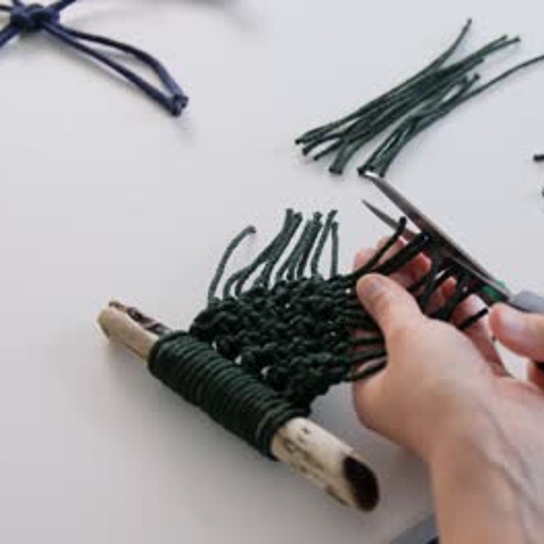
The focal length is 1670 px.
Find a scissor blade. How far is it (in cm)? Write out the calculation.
Location: (433, 233)
Edge pixels: (363, 174), (507, 295)
Size in pixels = sqrt((507 - 363)^2 + (295 - 174)^2) = 188 px
True size ≈ 8.6 cm
Depth = focal length * true size / size in pixels = 1670 * 8.6 / 188 = 76.4 cm
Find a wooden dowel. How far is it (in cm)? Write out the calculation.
Location: (287, 439)
Edge pixels: (104, 310), (378, 499)
Size in pixels = sqrt((378 - 104)^2 + (499 - 310)^2) = 333 px
True size ≈ 13.5 cm
Depth = focal length * true size / size in pixels = 1670 * 13.5 / 333 = 67.7 cm
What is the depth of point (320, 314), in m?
0.743
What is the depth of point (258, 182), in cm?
83.3
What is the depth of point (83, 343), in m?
0.743
